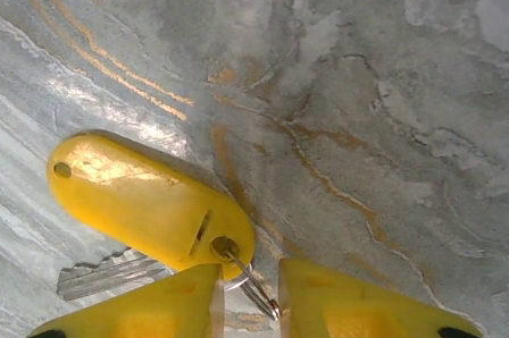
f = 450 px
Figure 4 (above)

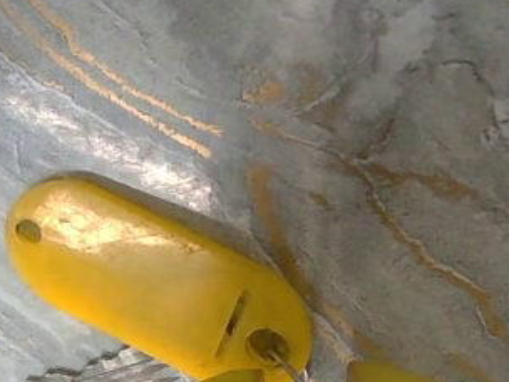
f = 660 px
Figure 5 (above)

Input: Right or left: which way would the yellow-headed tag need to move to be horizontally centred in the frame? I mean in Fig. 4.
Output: right
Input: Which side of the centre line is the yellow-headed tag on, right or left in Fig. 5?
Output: left
